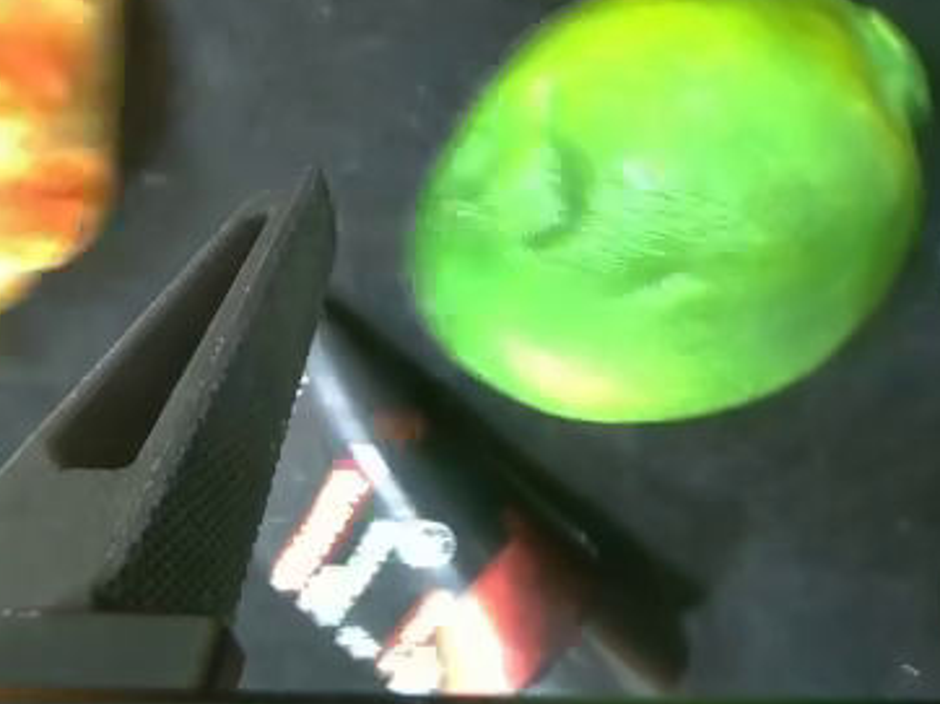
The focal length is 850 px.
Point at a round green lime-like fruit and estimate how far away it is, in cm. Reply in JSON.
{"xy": [671, 201], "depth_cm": 10.1}
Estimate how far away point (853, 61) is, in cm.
10.4
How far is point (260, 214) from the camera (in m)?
0.111
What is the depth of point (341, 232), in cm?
17.8
